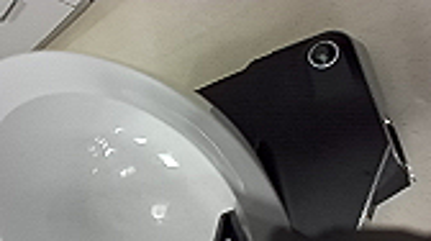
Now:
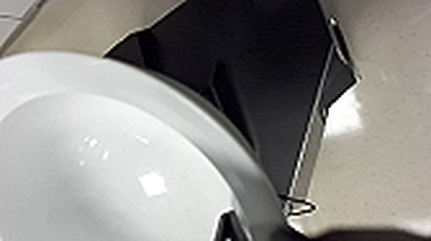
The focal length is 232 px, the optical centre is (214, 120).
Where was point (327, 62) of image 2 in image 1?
[381, 164]
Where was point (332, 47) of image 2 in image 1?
[388, 148]
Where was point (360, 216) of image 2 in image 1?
out of view
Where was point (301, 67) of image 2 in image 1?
[352, 162]
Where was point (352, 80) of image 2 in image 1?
[406, 183]
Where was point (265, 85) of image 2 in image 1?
[310, 172]
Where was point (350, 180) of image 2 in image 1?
out of view
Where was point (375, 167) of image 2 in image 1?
out of view
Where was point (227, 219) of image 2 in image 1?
on the gripper
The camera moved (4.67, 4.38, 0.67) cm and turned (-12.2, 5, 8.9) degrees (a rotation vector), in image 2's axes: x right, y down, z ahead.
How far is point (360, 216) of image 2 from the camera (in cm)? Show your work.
In image 1: out of view, so can't triangulate
Depth by eye: about 69.0 cm
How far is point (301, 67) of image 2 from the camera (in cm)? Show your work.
In image 1: (352, 162)
Lens distortion: small
Without the rotation = (352, 162) rotated by (12.2, -5, -8.9) degrees = (326, 92)
Disparity in x = 326 - 301 = 25 px
Pixels from centre = 326 - 214 = 112 px
Depth = (focal length * move right - pixels from centre * move ahead) / disparity = (232 * 4.67 - 112 * 0.67) / 25 = (1083.44 - 75.04) / 25 = 1008.4 / 25 = 40.3 cm
